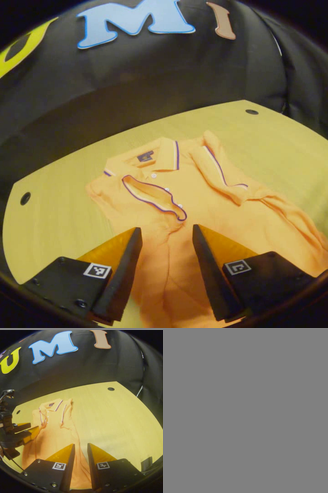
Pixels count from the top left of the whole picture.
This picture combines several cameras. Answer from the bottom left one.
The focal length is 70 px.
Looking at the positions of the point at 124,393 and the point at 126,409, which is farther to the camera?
the point at 124,393

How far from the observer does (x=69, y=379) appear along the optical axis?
1.769ft

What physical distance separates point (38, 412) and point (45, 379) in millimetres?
314

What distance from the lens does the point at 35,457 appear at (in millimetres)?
192

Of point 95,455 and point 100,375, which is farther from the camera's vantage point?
point 100,375

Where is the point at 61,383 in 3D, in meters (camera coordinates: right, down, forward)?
(-0.170, -0.269, 0.560)

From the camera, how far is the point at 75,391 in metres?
0.55

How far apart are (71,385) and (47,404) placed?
27.8 centimetres

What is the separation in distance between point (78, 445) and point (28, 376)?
2.192ft

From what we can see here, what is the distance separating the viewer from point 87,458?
0.20 m

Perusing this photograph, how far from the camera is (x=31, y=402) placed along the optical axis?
0.58 meters

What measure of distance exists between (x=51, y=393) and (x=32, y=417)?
31.6cm

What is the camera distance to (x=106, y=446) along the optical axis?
0.22 m

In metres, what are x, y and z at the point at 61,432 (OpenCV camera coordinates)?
(-0.087, 0.102, 0.296)

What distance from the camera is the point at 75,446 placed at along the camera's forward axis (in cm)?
23.8

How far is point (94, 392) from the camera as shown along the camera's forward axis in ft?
1.68
